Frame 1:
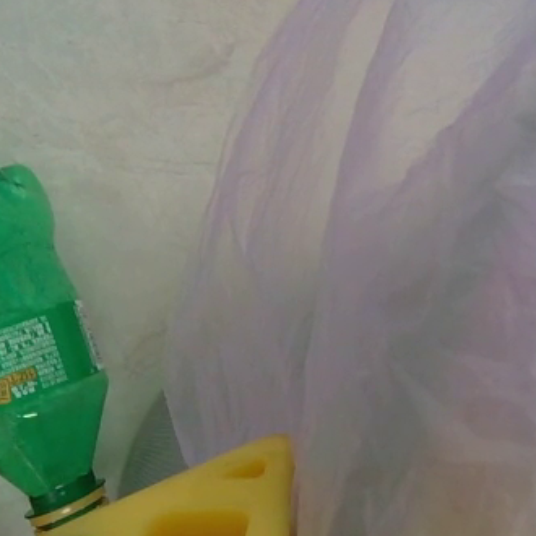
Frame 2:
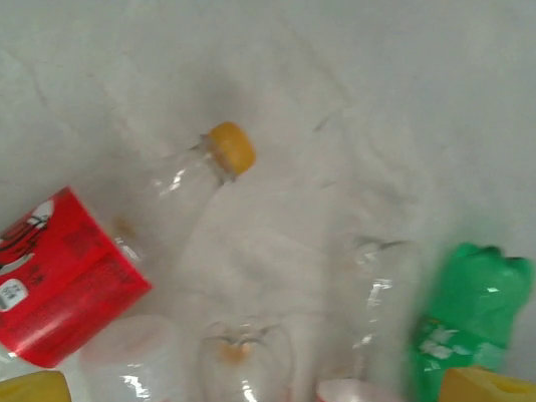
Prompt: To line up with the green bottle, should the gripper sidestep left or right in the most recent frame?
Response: Right.

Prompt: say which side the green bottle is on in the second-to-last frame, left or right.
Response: Left.

